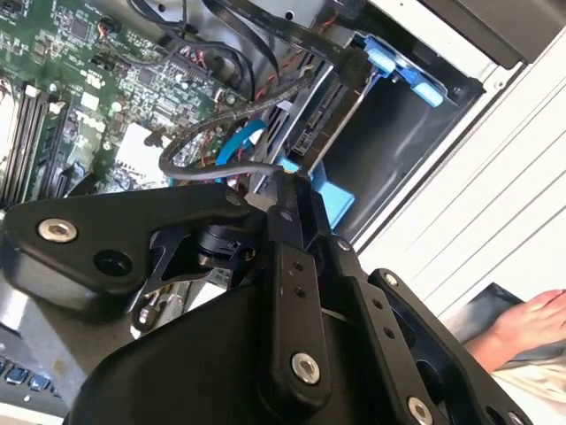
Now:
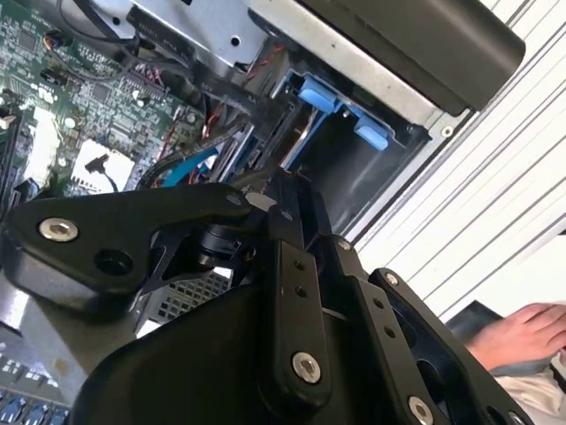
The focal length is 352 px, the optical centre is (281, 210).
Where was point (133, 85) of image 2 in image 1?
[178, 69]
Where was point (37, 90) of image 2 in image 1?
[86, 76]
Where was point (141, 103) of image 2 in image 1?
[185, 85]
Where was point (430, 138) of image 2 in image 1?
[484, 91]
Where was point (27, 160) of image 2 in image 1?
[73, 145]
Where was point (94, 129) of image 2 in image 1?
[137, 113]
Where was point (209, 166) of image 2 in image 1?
[253, 142]
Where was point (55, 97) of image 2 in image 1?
[102, 83]
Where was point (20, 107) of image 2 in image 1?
[69, 93]
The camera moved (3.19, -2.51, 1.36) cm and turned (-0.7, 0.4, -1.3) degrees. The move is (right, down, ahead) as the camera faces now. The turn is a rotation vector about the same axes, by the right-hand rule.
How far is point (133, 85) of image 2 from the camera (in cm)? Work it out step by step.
Match in image 1: (178, 69)
Lens distortion: small
Without the rotation = (178, 69) rotated by (0.7, -0.4, 1.3) degrees = (178, 61)
Shift in x = 178 - 133 = 45 px
Pixels from centre = 178 - 281 = -103 px
Depth = (focal length × move right - pixels from centre × move ahead) / shift = (352 × 3.19 - (-103) × 1.36) / 45 = (1122.88 - (-140.08)) / 45 = 1262.96 / 45 = 28.1 cm
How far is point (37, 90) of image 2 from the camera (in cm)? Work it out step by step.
Match in image 1: (86, 76)
Lens distortion: small
Without the rotation = (86, 76) rotated by (0.7, -0.4, 1.3) degrees = (85, 66)
Shift in x = 85 - 37 = 48 px
Pixels from centre = 85 - 281 = -196 px
Depth = (focal length × move right - pixels from centre × move ahead) / shift = (352 × 3.19 - (-196) × 1.36) / 48 = (1122.88 - (-266.56)) / 48 = 1389.44 / 48 = 28.9 cm
